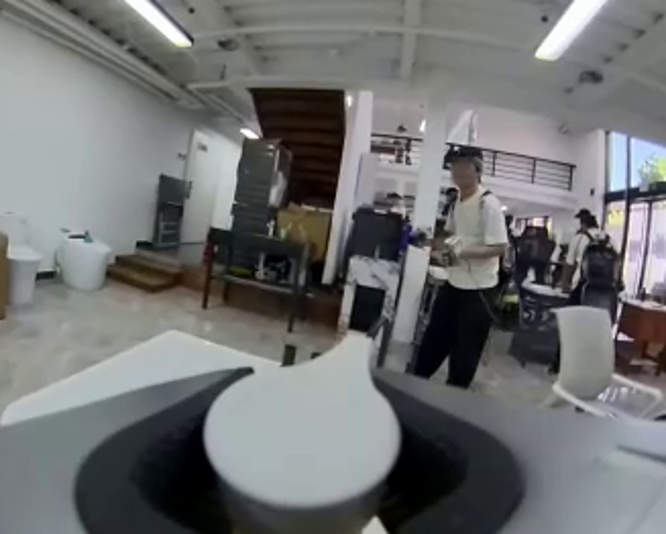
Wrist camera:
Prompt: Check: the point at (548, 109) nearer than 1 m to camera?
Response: No.

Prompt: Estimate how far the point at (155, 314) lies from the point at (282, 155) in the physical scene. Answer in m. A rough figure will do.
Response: About 2.3 m.

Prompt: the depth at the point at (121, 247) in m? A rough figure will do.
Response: About 3.4 m.

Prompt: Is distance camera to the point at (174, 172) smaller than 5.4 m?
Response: Yes.

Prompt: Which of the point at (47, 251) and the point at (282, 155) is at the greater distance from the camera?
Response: The point at (282, 155).

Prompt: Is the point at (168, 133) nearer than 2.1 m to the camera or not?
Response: No.

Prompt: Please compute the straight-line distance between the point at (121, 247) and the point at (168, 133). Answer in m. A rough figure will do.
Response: About 1.8 m.

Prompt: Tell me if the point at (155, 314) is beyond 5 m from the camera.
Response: No.

